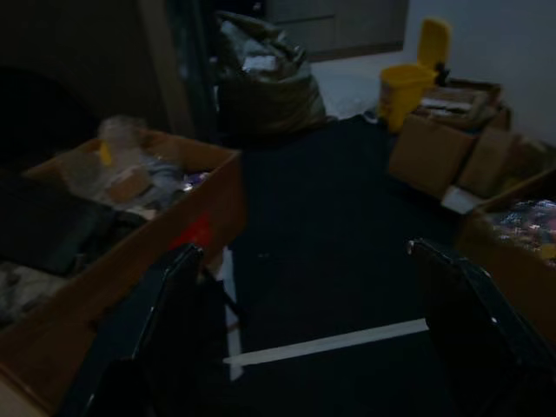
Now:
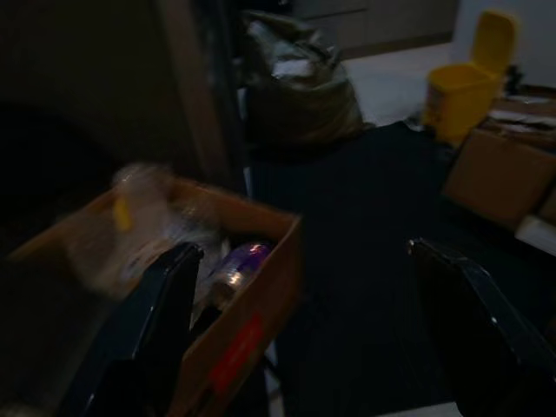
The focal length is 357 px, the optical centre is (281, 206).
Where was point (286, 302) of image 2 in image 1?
[230, 220]
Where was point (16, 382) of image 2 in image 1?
[29, 248]
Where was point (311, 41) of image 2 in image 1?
[277, 40]
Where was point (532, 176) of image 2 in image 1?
[452, 152]
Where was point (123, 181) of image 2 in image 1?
[106, 128]
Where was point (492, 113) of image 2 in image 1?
[422, 101]
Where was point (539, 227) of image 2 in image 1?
[458, 194]
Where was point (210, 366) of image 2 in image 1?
[167, 241]
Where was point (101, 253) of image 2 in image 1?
[89, 179]
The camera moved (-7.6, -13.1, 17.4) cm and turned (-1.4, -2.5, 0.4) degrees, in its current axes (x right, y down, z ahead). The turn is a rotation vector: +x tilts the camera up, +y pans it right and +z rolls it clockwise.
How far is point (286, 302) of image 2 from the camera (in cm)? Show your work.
In image 1: (230, 220)
Lens distortion: small
Without the rotation = (230, 220) rotated by (1.4, 2.5, -0.4) degrees = (246, 212)
Shift in y = 212 − 302 = -90 px
Pixels from centre = 212 − 206 = 6 px
Depth = (focal length × move down − pixels from centre × move ahead) ÷ shift = (357 × (-13.1) − 6 × 17.4) ÷ (-90) = (-4676.7 − 104.4) ÷ (-90) = -4781.1 ÷ (-90) = 53.1 cm
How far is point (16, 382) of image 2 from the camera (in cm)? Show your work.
In image 1: (29, 248)
Lens distortion: small
Without the rotation = (29, 248) rotated by (1.4, 2.5, -0.4) degrees = (53, 240)
Shift in y = 240 − 382 = -142 px
Pixels from centre = 240 − 206 = 34 px
Depth = (focal length × move down − pixels from centre × move ahead) ÷ shift = (357 × (-13.1) − 34 × 17.4) ÷ (-142) = (-4676.7 − 591.6) ÷ (-142) = -5268.3 ÷ (-142) = 37.1 cm
